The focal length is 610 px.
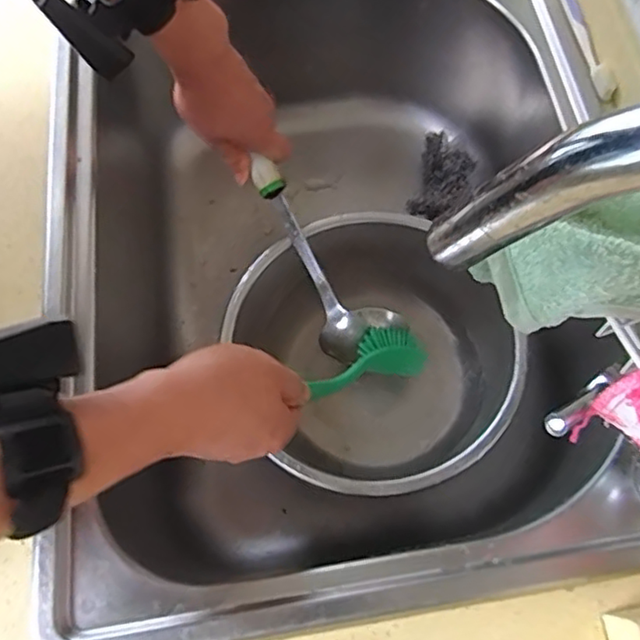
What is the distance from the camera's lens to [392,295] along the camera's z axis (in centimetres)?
64.5

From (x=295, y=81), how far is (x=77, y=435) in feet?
1.899

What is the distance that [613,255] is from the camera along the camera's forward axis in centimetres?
30.6

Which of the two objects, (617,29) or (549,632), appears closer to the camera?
(549,632)

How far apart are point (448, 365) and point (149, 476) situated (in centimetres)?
30.6

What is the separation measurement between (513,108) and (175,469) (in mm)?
520

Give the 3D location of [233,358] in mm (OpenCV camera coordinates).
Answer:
(-54, 24, 386)

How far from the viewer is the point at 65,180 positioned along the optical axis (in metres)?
0.519

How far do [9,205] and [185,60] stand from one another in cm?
18.4

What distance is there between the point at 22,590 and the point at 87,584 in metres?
0.040

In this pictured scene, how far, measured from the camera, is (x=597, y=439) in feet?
1.688

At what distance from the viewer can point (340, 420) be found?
62.1 centimetres

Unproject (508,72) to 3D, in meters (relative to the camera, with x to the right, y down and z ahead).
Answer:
(0.201, -0.263, 0.634)

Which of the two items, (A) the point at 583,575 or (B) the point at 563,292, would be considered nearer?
(B) the point at 563,292

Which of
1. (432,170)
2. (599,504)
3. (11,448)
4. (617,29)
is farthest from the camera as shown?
(432,170)

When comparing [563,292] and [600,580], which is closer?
[563,292]

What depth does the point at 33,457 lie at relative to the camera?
0.981 ft

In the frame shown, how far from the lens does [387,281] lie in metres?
0.647

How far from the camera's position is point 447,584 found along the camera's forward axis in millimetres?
384

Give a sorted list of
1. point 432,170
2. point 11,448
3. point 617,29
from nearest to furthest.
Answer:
1. point 11,448
2. point 617,29
3. point 432,170

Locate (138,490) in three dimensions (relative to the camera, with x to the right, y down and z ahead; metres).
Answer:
(-0.159, 0.150, 0.554)

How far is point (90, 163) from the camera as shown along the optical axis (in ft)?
1.742

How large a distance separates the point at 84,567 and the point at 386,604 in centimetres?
19.2
